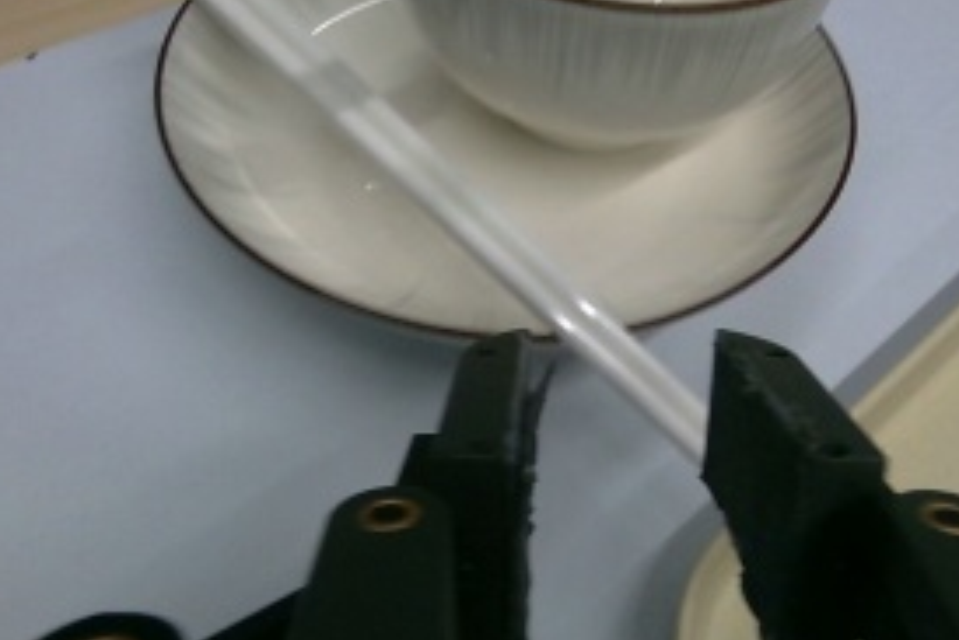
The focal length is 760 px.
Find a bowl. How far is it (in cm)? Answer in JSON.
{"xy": [614, 61], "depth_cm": 15.7}
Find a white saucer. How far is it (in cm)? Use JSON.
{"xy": [666, 222], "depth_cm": 20.6}
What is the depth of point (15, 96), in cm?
22.1
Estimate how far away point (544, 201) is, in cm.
20.9
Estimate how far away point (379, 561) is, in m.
0.063
